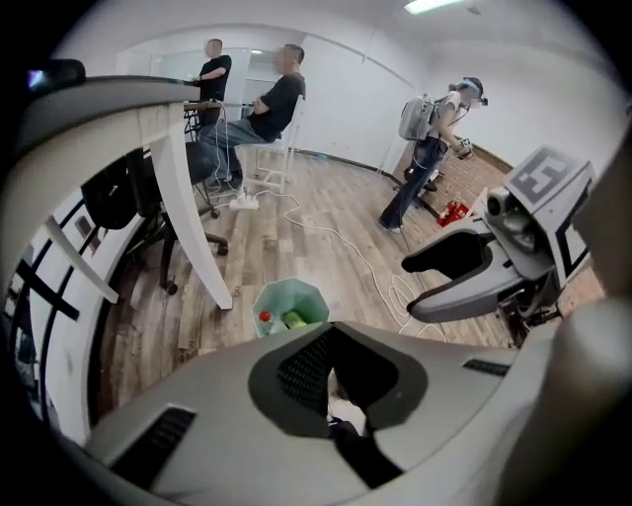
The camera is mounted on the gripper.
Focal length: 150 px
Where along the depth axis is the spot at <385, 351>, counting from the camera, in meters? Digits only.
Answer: 0.063
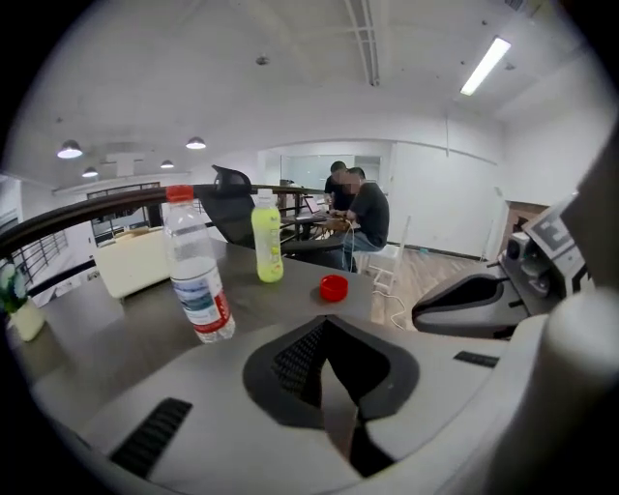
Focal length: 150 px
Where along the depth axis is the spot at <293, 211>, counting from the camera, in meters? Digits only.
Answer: 1.599
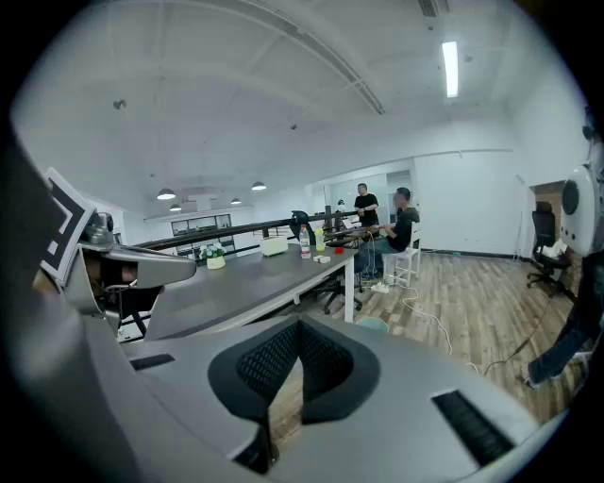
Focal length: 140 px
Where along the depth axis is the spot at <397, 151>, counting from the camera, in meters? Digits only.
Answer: 2.337
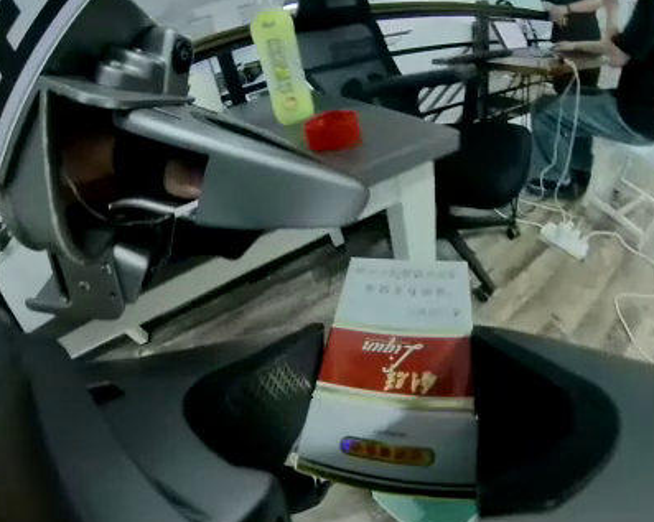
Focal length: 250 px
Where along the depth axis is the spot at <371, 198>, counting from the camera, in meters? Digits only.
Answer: 0.254
